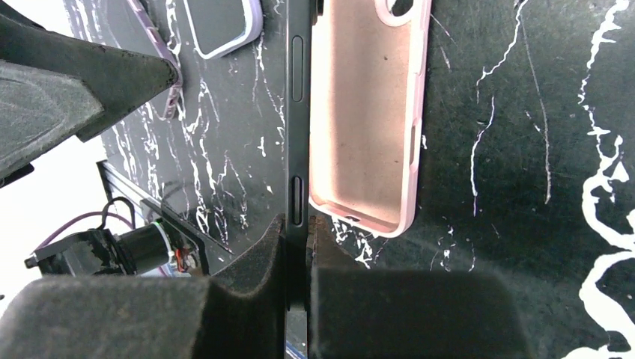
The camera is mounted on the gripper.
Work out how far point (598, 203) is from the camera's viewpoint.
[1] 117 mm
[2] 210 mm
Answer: 1
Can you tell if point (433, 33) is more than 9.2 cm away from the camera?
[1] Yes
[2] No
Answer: 1
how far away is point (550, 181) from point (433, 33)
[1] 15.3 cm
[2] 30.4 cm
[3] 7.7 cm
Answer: 3
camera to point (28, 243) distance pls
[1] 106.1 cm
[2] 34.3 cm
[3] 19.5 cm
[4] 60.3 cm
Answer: 4
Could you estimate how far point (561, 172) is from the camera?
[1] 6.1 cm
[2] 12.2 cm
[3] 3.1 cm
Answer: 2
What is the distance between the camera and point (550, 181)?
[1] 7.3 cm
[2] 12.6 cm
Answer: 2
